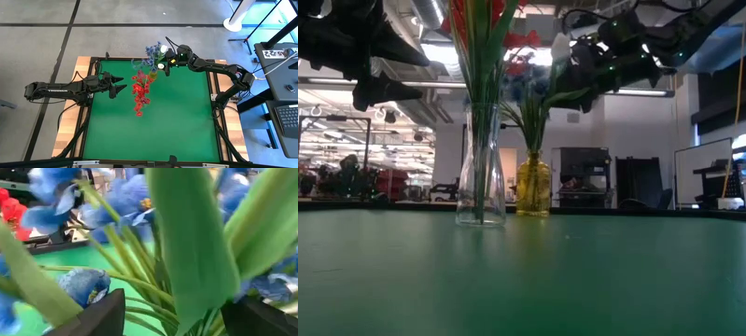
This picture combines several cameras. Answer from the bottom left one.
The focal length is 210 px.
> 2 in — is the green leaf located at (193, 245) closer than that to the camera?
no
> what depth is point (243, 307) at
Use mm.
81 mm.
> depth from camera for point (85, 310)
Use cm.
Estimated at 7.7 cm.
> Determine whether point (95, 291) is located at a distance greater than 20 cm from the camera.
no
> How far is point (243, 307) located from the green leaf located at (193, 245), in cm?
3.2 cm
